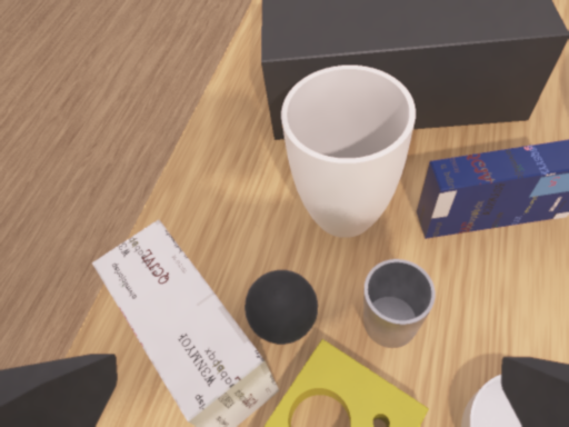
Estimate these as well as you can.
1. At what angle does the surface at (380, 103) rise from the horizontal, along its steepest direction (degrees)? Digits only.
89
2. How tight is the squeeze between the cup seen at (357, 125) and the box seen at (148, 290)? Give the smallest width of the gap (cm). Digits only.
6.9
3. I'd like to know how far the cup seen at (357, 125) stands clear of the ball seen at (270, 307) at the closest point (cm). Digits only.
3.4
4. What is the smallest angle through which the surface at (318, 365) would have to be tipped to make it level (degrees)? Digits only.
0
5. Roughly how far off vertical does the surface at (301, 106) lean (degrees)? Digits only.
1
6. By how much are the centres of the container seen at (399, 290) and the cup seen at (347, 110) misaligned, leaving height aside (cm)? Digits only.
7.7
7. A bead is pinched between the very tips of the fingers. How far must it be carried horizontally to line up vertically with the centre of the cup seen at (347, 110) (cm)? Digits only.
13.5
